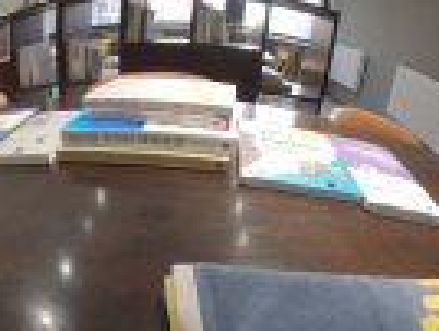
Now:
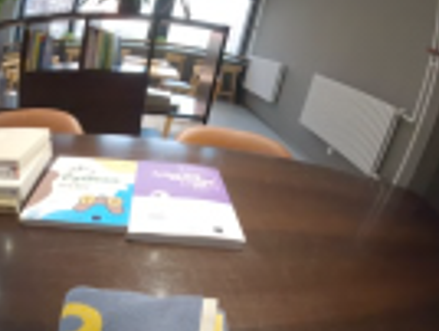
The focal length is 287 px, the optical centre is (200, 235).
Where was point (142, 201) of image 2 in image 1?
[358, 173]
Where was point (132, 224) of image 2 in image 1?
[367, 195]
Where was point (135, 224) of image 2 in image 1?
[370, 195]
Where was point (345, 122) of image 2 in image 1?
[432, 116]
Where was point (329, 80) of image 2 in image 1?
[413, 72]
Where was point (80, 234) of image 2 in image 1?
[319, 201]
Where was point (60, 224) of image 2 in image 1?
[295, 188]
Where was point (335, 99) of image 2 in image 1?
[421, 92]
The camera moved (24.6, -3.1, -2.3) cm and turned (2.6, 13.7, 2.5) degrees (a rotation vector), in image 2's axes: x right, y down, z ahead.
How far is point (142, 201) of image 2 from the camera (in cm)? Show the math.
In image 1: (358, 173)
Lens distortion: too large to triangulate
Depth by eye ≈ 48.1 cm
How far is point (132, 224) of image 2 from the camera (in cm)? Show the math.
In image 1: (367, 195)
Lens distortion: too large to triangulate
Depth by eye ≈ 42.6 cm
